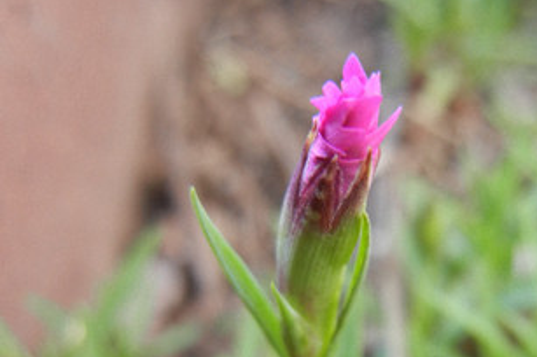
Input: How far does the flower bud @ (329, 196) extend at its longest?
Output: approximately 2.1 cm
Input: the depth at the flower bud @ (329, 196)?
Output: approximately 8.8 cm
